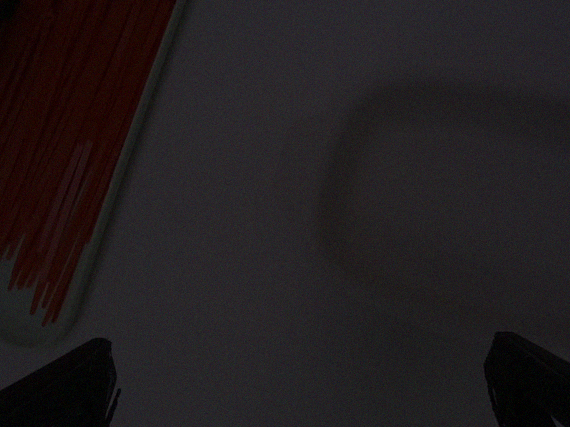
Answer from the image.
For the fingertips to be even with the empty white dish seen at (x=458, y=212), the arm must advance 6 in.
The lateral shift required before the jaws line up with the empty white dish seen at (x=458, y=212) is 4 in to the right.
